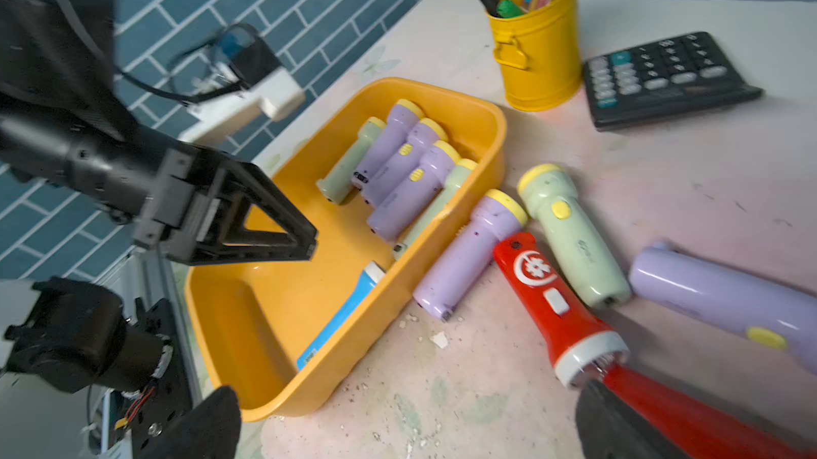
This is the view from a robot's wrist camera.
Operator: What's the left-right separation from the fingertips to the yellow pencil cup seen at (537, 55) (cm)? Number only. Positive means left.
Robot: -14.5
Operator: In the camera on the hand, the yellow pencil cup seen at (537, 55) is how much up or down from the gripper center line (cm)? Number only. Count up as positive.
Robot: +5.4
Operator: What forward distance along the tool axis separates the fingertips from the yellow pencil cup seen at (537, 55) (cm)? Number only.
Robot: 32.8
